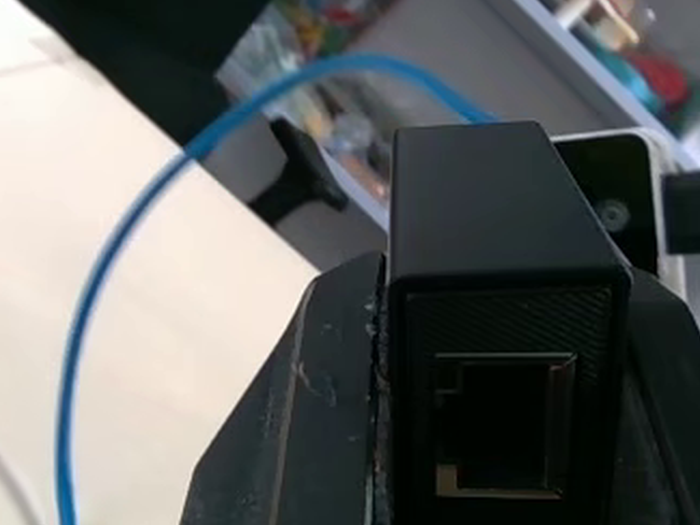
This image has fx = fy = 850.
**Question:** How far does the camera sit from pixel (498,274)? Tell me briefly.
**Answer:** Around 6.9 centimetres.

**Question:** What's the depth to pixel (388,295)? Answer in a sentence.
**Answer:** It's 7.1 centimetres away.

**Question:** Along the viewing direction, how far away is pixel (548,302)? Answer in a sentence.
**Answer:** I'd say 6.9 centimetres.

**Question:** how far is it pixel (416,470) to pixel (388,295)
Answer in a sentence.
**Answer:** They're about 1.6 centimetres apart.

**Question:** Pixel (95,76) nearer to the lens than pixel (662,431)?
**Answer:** Nope

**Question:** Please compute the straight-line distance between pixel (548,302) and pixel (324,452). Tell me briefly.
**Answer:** 2.2 centimetres or so.

